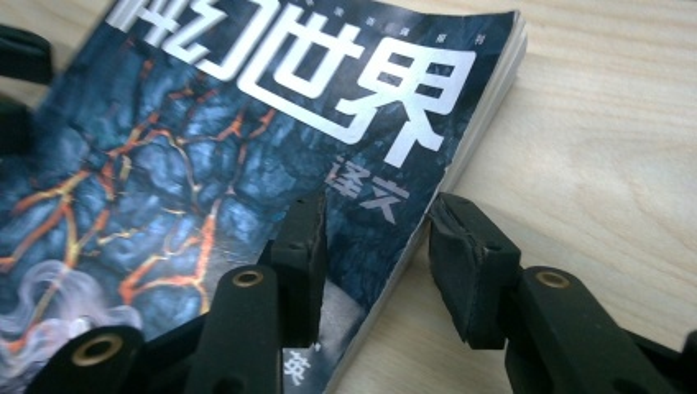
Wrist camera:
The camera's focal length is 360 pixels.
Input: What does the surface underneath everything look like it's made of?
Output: It looks like pale wood or a wood-grain laminate.
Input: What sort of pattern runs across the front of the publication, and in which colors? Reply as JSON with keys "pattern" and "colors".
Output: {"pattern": "branching, vein-like lines", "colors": ["orange", "red", "yellow"]}
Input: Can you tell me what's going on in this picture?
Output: A black two-fingered gripper is positioned over the edge of a magazine with large white Chinese characters, which is lying on a light surface.
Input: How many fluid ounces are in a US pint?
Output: 16 fluid ounces
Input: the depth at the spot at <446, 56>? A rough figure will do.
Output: about 0.10 m
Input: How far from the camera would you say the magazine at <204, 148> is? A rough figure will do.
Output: about 0.12 m
